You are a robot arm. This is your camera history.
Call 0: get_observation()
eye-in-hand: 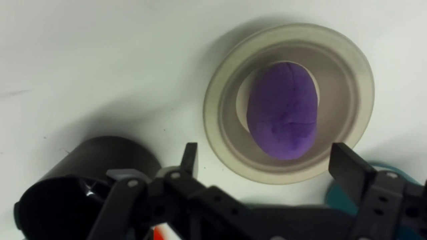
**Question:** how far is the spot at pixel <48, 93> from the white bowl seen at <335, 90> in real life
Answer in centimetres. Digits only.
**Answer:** 28.6

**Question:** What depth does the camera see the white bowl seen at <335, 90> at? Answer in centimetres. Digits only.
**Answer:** 23.8

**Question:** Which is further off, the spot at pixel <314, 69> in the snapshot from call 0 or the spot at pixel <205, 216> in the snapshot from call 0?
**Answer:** spot at pixel <314, 69> in the snapshot from call 0

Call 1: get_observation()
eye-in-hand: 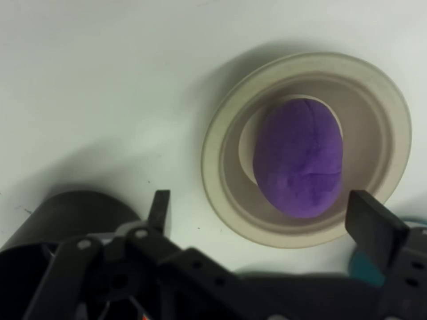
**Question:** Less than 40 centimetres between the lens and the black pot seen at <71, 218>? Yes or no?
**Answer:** yes

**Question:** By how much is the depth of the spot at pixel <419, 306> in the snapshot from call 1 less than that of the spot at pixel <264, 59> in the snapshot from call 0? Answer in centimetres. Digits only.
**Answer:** 14.9

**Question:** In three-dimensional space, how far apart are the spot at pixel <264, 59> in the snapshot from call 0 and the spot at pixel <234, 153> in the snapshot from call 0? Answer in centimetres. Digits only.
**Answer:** 9.9

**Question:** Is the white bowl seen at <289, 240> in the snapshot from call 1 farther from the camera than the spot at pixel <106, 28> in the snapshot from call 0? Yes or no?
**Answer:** yes

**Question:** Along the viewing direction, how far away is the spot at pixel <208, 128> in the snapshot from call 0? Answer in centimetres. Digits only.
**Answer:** 23.6

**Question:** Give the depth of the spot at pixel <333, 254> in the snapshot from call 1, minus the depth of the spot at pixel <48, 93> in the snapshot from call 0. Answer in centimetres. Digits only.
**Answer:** 9.0

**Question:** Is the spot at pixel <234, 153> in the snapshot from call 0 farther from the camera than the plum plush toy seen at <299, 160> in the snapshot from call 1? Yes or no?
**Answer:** yes

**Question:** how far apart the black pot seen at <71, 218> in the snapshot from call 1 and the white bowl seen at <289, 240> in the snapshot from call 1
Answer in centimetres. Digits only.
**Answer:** 17.8

